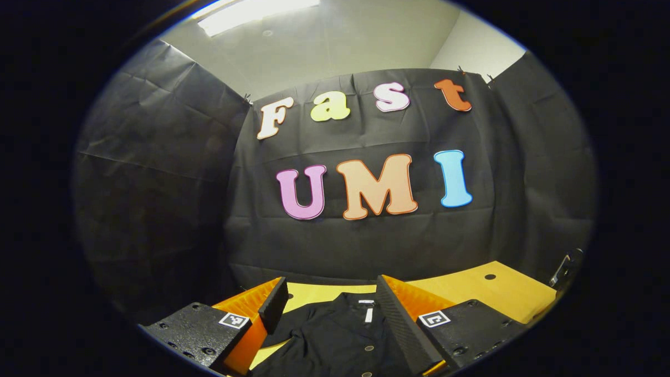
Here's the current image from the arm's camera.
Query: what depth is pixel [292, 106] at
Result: approx. 992 mm
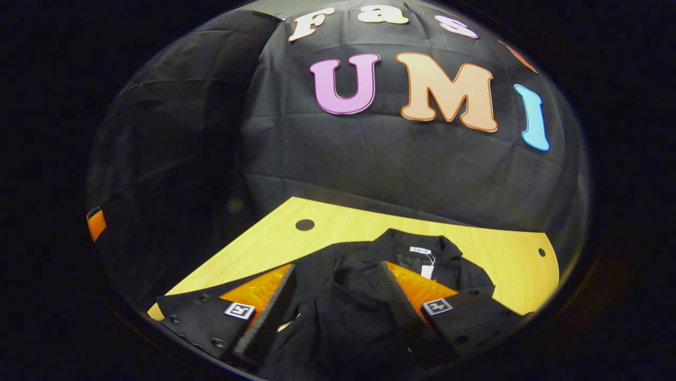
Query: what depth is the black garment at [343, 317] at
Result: approx. 220 mm
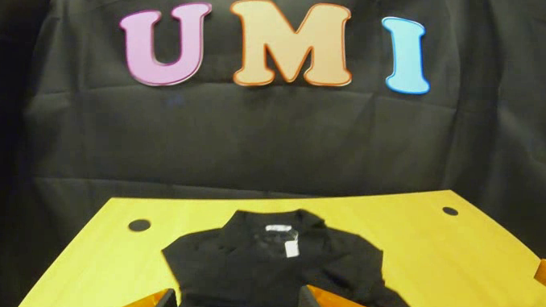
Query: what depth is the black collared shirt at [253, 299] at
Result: approx. 274 mm
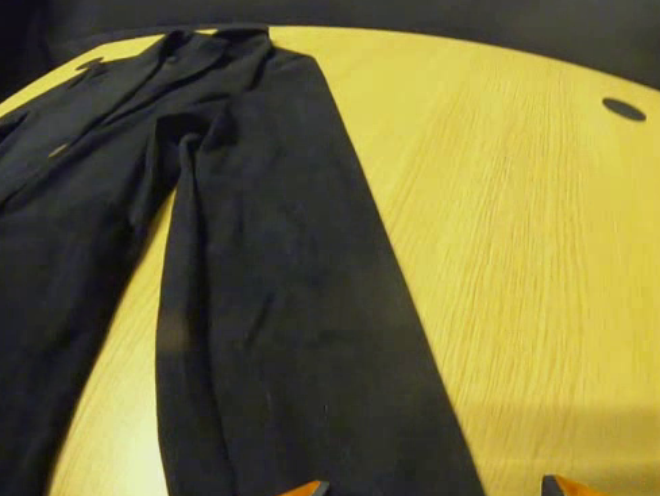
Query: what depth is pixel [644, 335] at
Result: approx. 196 mm
